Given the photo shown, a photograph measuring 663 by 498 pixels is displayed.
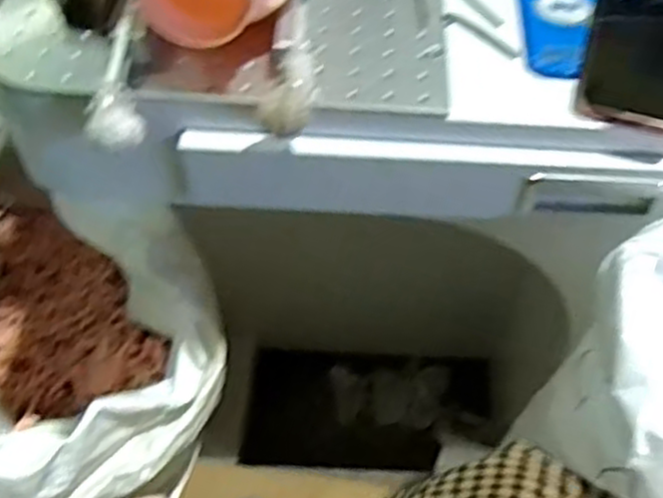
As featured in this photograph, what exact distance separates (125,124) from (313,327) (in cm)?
63.2

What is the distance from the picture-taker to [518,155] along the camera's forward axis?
532 millimetres

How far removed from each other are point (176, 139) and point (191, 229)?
0.444 meters

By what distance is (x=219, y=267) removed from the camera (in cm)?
101.4

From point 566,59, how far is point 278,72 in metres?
0.222

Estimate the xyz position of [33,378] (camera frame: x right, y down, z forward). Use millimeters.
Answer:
(-395, 172, 1012)

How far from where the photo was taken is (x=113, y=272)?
1075 millimetres

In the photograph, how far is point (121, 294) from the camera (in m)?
1.065

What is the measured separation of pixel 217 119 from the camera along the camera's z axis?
0.545m

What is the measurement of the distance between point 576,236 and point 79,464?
478 millimetres

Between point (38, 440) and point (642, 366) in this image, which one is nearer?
point (642, 366)

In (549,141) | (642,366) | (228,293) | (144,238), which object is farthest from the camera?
(228,293)

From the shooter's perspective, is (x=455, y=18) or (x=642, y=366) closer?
(x=642, y=366)

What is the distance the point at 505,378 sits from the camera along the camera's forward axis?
1062mm

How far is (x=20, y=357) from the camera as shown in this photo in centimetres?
105.5

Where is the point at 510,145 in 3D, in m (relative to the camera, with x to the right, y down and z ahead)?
(0.128, -0.074, 0.528)

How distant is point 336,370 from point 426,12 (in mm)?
662

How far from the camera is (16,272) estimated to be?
1114 mm

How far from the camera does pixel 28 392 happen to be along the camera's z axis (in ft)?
3.266

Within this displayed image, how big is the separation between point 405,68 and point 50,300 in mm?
736

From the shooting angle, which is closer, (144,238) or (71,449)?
(71,449)

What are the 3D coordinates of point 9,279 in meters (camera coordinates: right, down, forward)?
(-0.466, 0.045, 1.108)

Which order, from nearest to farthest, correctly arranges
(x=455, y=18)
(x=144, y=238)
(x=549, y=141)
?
1. (x=549, y=141)
2. (x=455, y=18)
3. (x=144, y=238)
